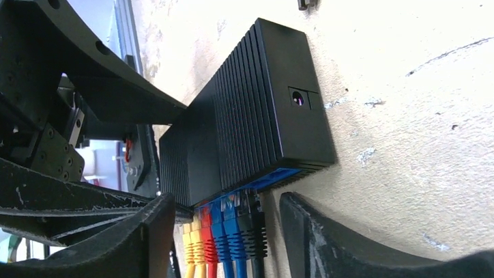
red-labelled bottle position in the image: Not in frame.
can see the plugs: Y.
